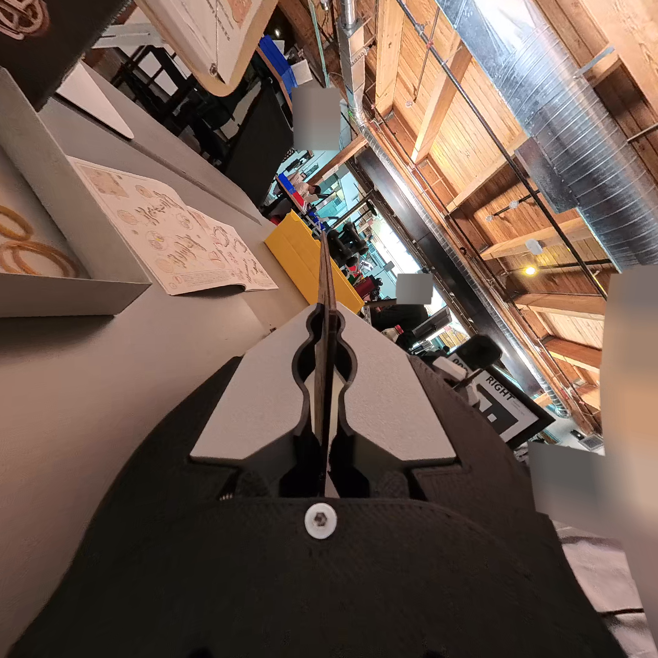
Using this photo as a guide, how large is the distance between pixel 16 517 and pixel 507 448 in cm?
15.0

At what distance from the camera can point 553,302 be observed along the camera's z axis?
486.2cm

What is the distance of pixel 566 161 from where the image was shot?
6.931 feet

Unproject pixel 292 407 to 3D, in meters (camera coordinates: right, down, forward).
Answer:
(-0.010, 0.022, 0.077)

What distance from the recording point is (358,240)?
54.27 inches

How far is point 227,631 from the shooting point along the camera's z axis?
0.127 ft

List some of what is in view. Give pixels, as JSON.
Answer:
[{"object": "thin wooden parts sheet", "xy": [325, 270]}]

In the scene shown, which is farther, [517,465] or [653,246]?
[653,246]

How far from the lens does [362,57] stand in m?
4.307

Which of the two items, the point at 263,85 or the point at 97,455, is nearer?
the point at 97,455

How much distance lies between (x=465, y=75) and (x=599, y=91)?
176.4 cm

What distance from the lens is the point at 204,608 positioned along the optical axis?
0.041 metres

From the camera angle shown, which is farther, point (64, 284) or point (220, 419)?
point (64, 284)

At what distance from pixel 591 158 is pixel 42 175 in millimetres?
2991

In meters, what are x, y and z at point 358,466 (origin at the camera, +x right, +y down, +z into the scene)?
(0.008, 0.036, 0.073)

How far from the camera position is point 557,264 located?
444.7 cm

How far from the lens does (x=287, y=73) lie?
198.8 cm

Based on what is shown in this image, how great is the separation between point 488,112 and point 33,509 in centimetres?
511.8
